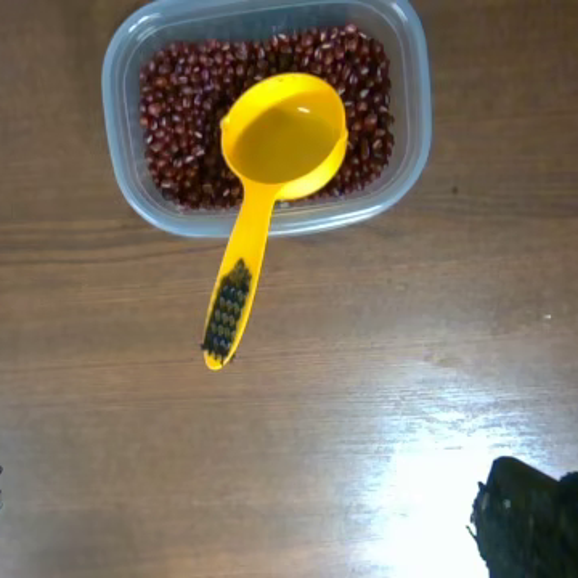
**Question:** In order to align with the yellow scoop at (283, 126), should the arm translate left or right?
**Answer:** Right.

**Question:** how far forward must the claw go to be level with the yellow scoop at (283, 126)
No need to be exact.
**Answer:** 216 millimetres.

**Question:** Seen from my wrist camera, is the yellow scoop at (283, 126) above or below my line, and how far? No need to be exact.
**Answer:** Up: 35 millimetres.

